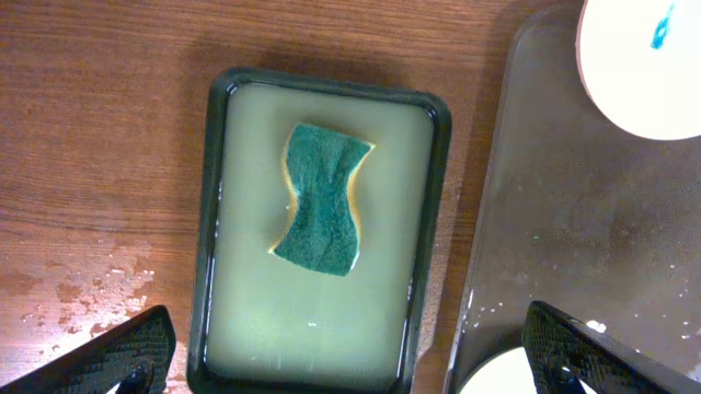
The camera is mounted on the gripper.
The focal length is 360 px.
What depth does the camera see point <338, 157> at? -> About 295 mm.
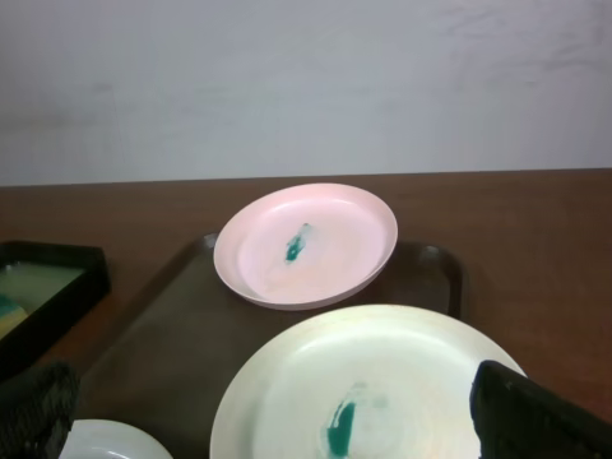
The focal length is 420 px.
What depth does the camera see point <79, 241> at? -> About 552 mm.
